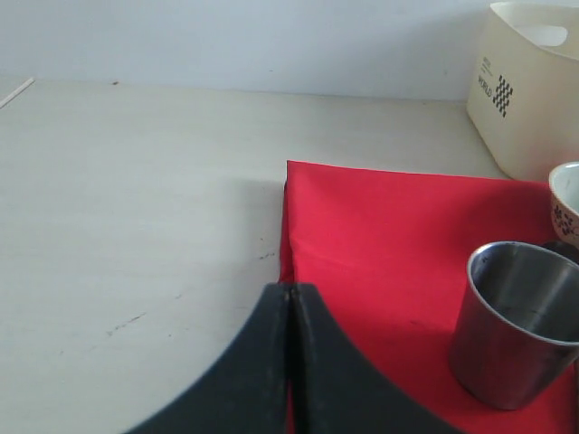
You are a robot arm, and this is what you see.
the 3d offset from hand to the cup in hand frame
In cm, please. Answer in JSON. Positive means right and up and forward.
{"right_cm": 11.6, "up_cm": -7.2, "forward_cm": 9.2}
The gripper needs to line up with the cloth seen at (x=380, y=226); what side-to-side move does that take (cm)? Answer in JSON. Use signs: + is right.
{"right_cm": 8.3}
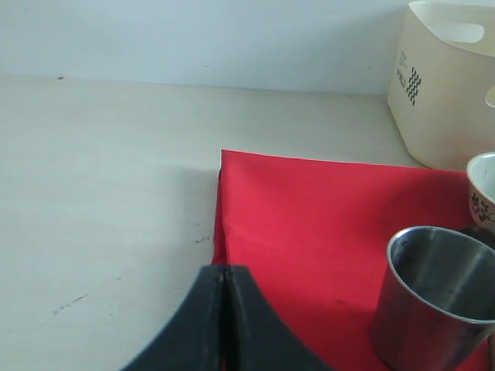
the 3d offset from hand to the cup in hand frame
In cm, please. Answer in JSON. Positive means right and up and forward.
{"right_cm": 15.3, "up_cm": -10.7, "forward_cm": 15.1}
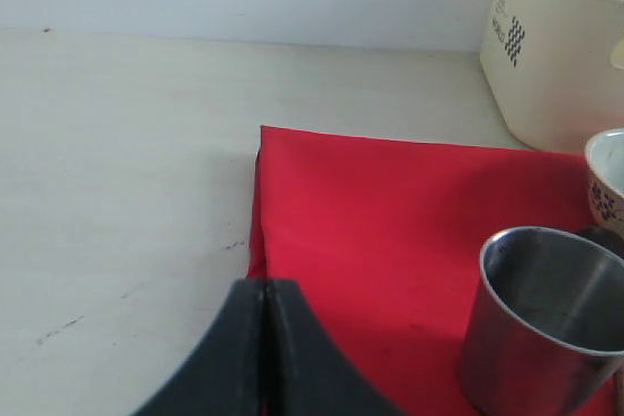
the 3d offset from hand to the cup in hand frame
In cm, please. Answer in JSON. Use signs: + is right and up and forward.
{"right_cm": 11.3, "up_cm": -7.1, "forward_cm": 9.2}
